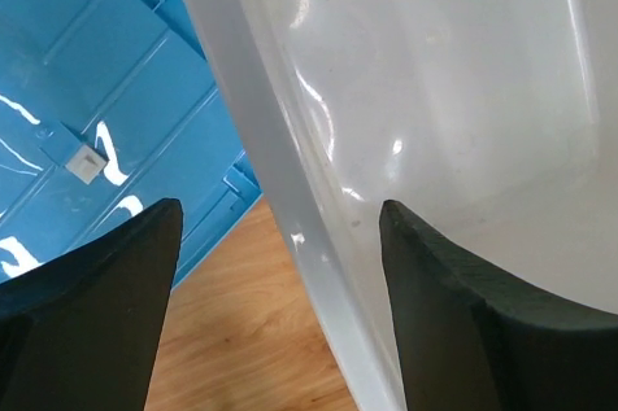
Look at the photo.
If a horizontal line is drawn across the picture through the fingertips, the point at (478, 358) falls below it.
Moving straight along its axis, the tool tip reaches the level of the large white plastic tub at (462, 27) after 182 mm.
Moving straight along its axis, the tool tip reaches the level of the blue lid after 131 mm.
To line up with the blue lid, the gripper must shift left.
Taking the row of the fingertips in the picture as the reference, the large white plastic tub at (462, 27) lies above it.
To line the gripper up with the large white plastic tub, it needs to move 109 mm to the right.
